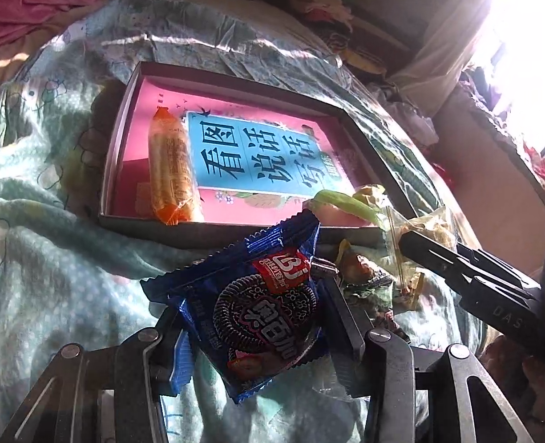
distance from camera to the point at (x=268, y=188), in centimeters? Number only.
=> 25.2
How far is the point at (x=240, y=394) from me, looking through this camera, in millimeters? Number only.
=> 93
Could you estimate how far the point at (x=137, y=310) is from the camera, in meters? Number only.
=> 0.139
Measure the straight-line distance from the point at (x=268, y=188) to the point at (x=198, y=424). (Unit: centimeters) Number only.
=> 20.0
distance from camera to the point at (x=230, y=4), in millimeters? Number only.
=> 953
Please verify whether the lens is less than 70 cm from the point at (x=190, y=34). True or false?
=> true
